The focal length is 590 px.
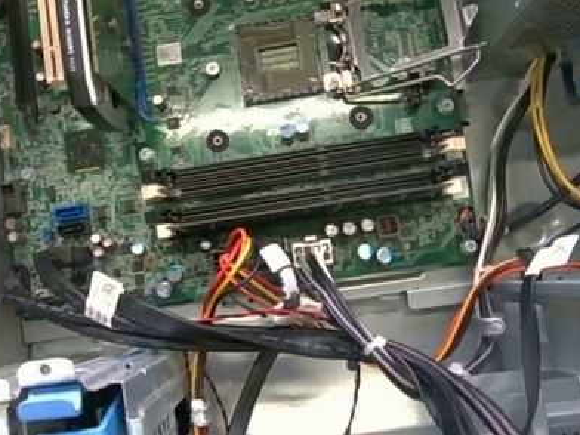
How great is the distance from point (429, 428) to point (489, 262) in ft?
0.308

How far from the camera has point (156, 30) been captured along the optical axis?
1.041ft

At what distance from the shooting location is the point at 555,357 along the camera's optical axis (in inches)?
8.98

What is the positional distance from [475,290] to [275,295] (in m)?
0.095

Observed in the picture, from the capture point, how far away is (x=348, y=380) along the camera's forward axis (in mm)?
312

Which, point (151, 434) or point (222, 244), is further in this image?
point (222, 244)

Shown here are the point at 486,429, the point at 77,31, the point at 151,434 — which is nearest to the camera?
the point at 151,434

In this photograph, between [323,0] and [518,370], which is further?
[323,0]

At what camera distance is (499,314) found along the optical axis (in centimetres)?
27.6

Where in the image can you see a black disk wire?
[249,410]

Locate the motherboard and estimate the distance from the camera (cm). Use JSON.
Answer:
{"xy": [256, 86], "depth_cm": 31.1}

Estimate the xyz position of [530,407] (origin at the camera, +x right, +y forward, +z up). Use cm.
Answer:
(8.9, 22.0, -7.0)

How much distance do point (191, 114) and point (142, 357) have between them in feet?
0.468

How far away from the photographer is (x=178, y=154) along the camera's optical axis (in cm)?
30.9

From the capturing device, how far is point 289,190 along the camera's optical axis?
299mm

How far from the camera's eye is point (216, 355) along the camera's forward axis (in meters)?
0.308

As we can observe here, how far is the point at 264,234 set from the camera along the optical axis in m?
0.297

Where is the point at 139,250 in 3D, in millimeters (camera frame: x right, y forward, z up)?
(-77, 296, -17)

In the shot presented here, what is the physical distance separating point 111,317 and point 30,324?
10.8 cm
